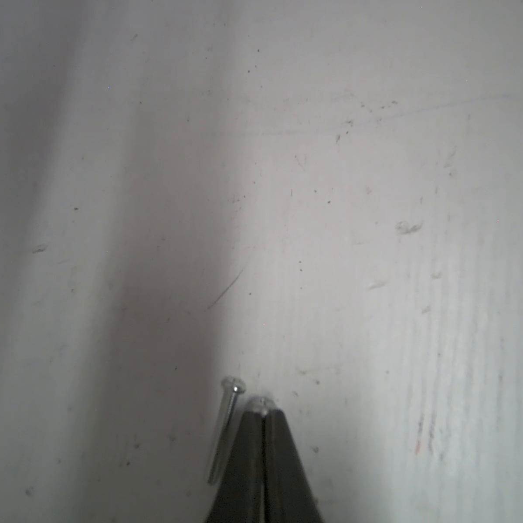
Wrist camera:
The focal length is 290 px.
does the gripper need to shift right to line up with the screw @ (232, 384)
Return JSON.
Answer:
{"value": false}
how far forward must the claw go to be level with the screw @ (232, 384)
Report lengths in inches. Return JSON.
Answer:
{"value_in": 0.5}
